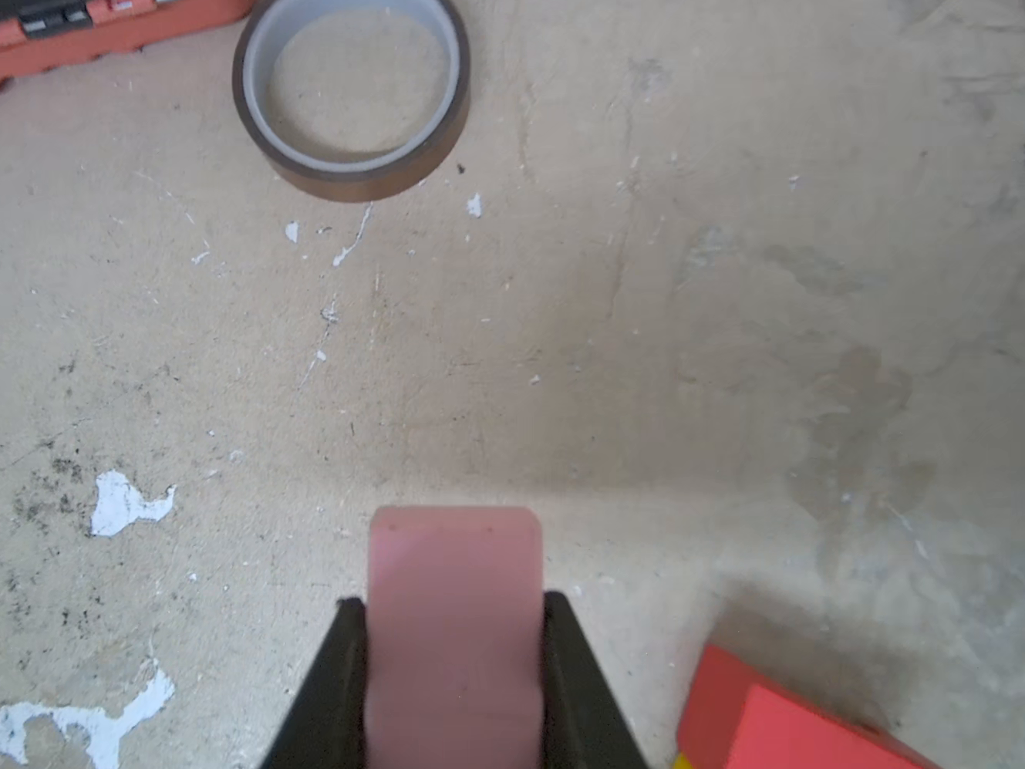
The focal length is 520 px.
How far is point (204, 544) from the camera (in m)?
0.18
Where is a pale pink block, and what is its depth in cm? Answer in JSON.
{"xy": [456, 560], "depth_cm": 8.3}
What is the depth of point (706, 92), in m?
0.21
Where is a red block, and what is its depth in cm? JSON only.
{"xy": [760, 743], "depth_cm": 13.4}
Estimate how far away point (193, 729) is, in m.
0.17
